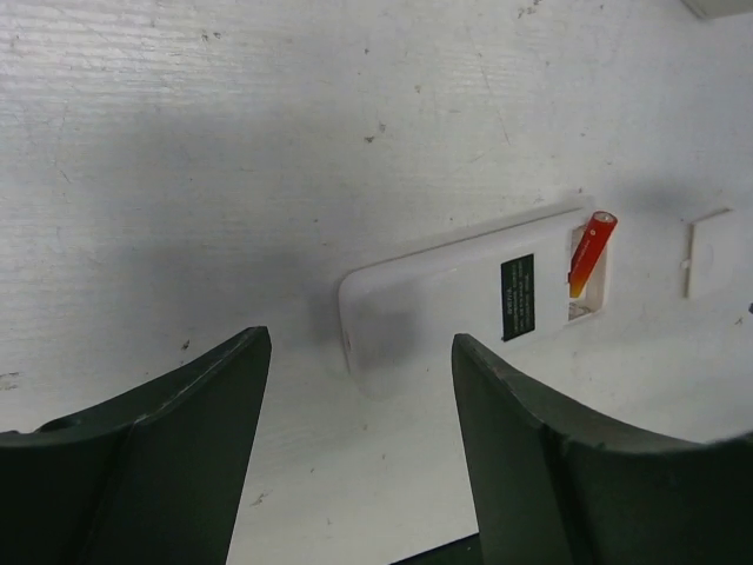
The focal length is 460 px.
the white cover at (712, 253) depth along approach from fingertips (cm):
10.6
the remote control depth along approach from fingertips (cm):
3.1
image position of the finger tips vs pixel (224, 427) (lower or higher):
higher
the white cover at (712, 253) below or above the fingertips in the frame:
above
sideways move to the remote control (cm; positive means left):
-3.3
